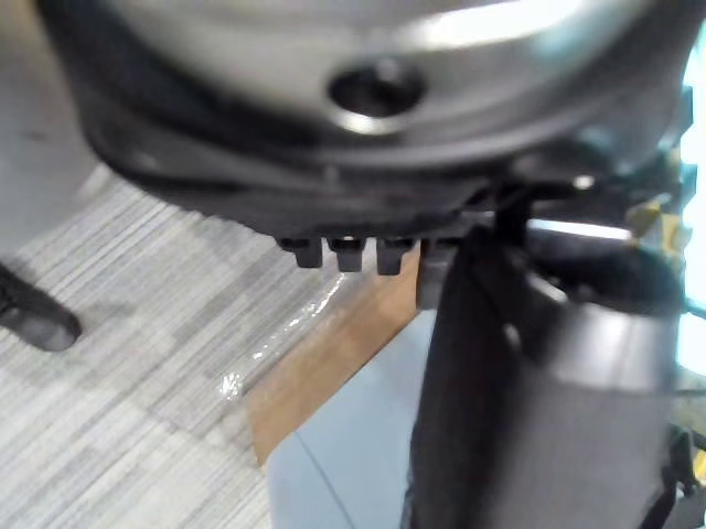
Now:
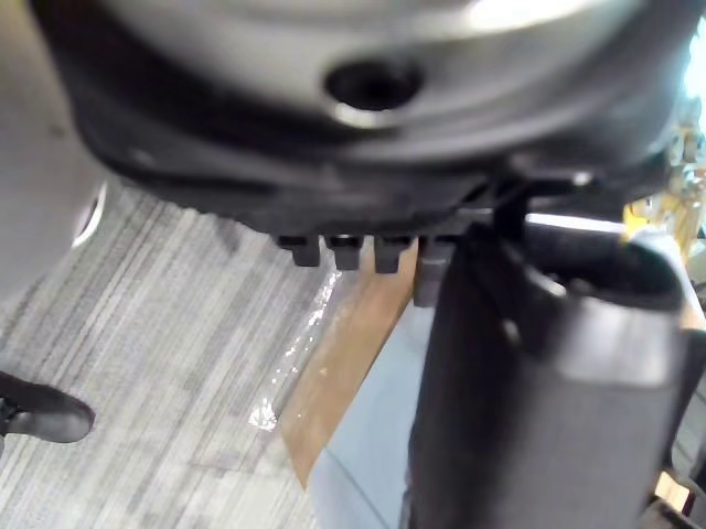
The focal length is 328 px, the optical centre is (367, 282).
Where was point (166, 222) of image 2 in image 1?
hidden
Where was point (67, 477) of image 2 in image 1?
[28, 385]
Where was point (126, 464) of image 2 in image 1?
[89, 391]
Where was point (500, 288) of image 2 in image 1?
on the gripper
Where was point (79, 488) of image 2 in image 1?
[34, 401]
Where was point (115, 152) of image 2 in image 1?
on the gripper
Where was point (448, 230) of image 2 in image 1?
on the gripper
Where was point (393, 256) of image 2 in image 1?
on the gripper
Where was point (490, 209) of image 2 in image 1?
on the gripper
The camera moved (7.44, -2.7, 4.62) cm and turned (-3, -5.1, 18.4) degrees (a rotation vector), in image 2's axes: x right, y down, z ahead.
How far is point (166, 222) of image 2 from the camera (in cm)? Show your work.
In image 1: hidden, so can't triangulate
Depth by eye ≈ 54.4 cm
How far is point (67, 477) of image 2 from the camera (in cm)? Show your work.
In image 1: (28, 385)
Lens distortion: small
Corrected for the turn = (28, 385) rotated by (3, 5.1, -18.4) degrees = (130, 447)
Shift in x = 130 - 67 = 63 px
Pixels from centre = 130 - 367 = -237 px
Depth = (focal length × move right - pixels from centre × move ahead) / shift = (328 × 7.44 - (-237) × 4.62) / 63 = (2440.32 - (-1094.94)) / 63 = 3535.26 / 63 = 56.1 cm
